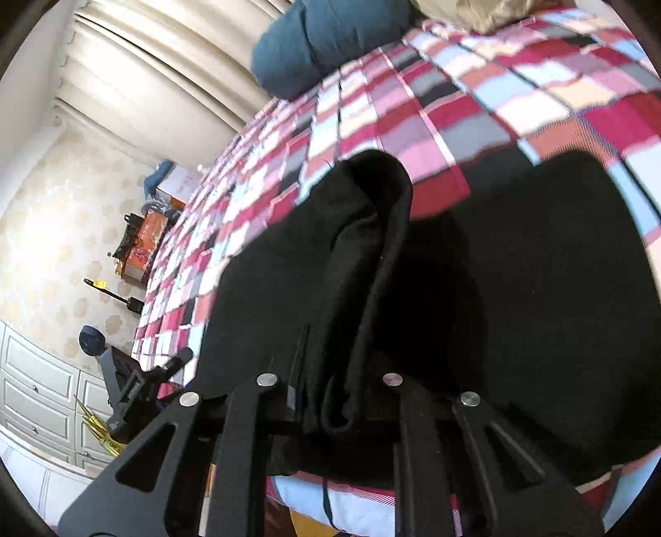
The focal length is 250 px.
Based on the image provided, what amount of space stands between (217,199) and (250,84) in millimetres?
1050

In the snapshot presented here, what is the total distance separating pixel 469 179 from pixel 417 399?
0.17m

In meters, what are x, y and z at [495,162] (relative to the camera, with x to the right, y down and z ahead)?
(0.129, -0.082, 0.157)

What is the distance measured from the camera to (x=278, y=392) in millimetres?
76

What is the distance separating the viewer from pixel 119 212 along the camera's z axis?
169.0 cm

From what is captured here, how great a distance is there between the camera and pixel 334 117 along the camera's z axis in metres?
0.42

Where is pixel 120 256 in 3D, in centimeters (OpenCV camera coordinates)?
(-165.1, -7.6, 148.2)

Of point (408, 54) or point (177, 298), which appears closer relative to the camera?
point (408, 54)

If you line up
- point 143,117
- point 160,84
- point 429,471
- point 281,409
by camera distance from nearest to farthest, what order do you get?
1. point 429,471
2. point 281,409
3. point 160,84
4. point 143,117

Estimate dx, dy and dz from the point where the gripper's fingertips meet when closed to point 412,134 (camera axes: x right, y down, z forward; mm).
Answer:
(89, -183, 116)

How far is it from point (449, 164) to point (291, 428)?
0.720 ft

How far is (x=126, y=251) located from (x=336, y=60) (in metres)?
1.93

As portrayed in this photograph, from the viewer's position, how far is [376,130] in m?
0.30

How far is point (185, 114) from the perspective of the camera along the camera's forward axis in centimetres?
130.6

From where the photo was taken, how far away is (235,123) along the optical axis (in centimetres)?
141.5

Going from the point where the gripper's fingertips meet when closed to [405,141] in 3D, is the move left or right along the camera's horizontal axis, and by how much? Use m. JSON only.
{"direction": "right", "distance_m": 0.082}

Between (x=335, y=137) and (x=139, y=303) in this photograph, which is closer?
(x=335, y=137)

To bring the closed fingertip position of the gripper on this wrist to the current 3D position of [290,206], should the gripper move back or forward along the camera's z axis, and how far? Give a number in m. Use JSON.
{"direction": "forward", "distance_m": 0.225}

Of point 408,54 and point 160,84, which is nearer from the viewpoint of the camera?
point 408,54

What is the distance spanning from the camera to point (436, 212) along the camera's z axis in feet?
0.57

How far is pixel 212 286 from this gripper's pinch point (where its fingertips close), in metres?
0.36

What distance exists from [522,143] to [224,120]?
1.75m

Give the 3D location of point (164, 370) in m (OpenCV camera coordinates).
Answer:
(-0.180, 0.112, 0.213)

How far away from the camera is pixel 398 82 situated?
0.33 meters

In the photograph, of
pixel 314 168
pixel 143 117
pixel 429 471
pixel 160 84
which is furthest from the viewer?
pixel 143 117

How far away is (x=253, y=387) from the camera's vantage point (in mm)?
74

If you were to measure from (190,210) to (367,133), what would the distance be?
104.2 centimetres
